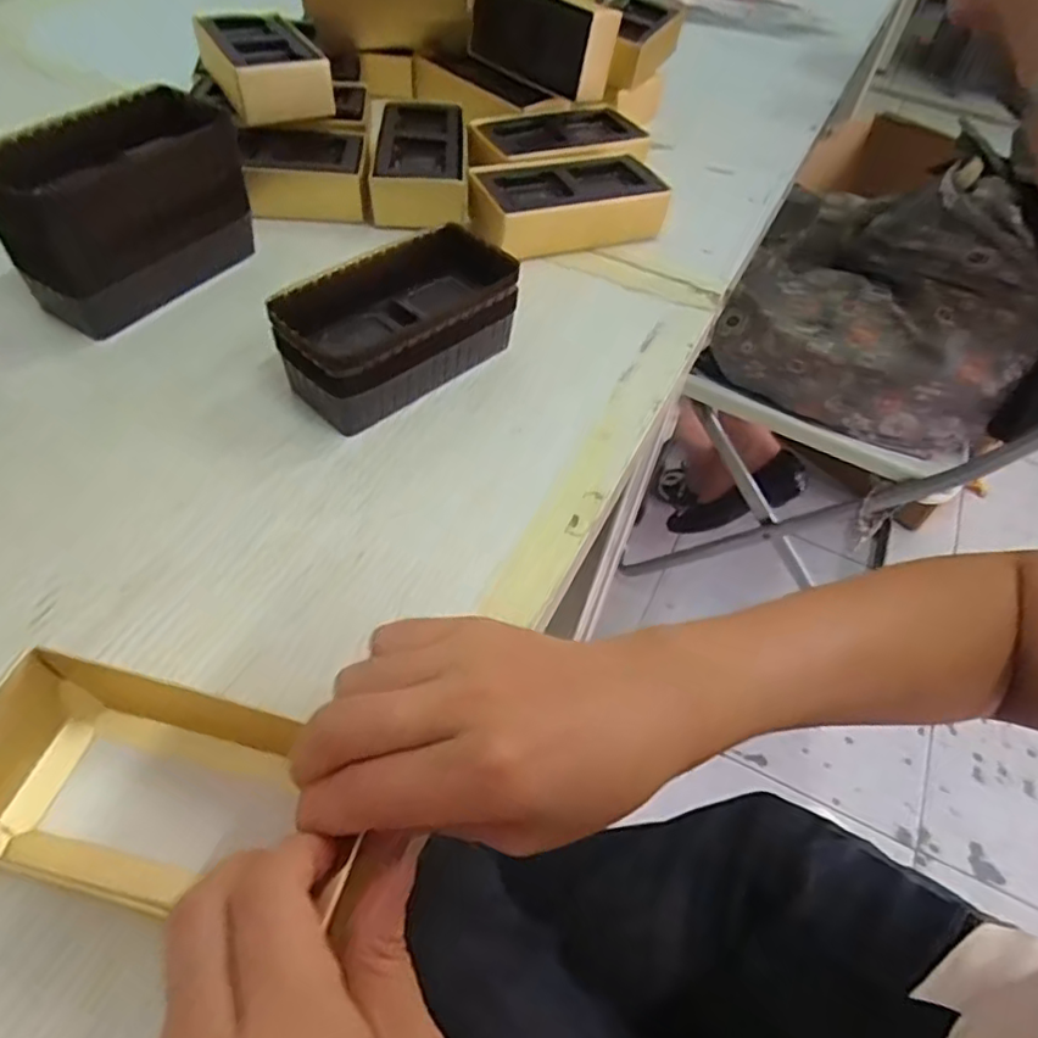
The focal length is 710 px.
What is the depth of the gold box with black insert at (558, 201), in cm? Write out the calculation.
Edges: (470, 216), (670, 199)
Actual size ≈ 12.7 cm
Size in pixels = √((670 - 470)² + (216 - 199)²) = 201 px
Depth = focal length · actual size / size in pixels = 710 · 12.7 / 201 = 44.9 cm
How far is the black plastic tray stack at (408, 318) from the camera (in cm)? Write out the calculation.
Edges: (285, 372), (519, 269)
Actual size ≈ 12.5 cm
Size in pixels = √((519 - 285)² + (372 - 269)²) = 256 px
Depth = focal length · actual size / size in pixels = 710 · 12.5 / 256 = 34.7 cm
